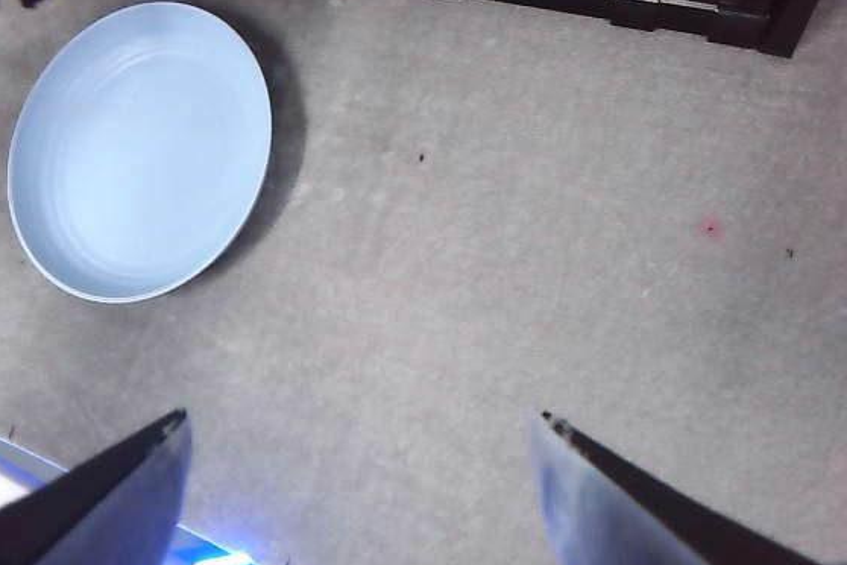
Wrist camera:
Distance from the claw tips to the blue plate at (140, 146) is estimated at 15.3 inches.
